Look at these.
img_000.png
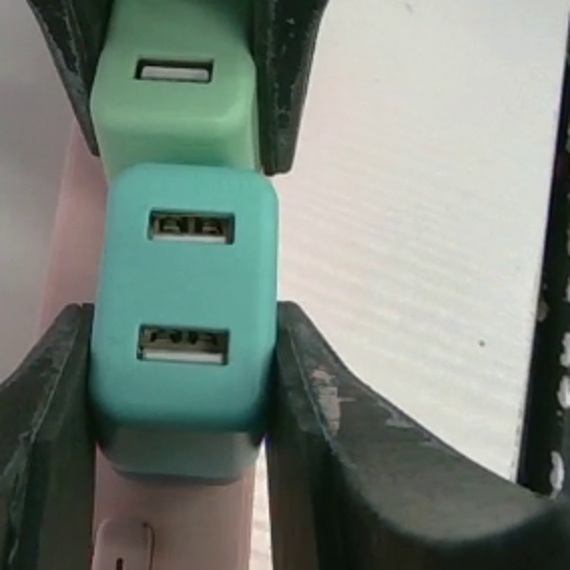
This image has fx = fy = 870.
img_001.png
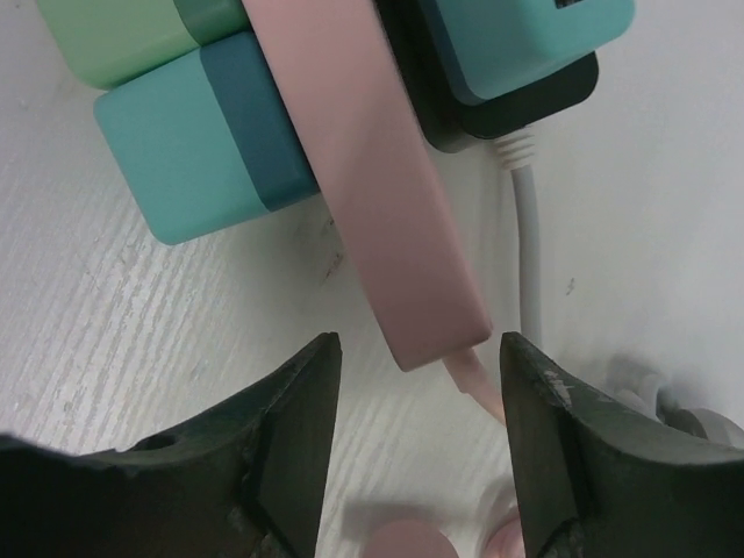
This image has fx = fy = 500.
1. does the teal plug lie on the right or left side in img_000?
Left.
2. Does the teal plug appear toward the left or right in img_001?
Left.
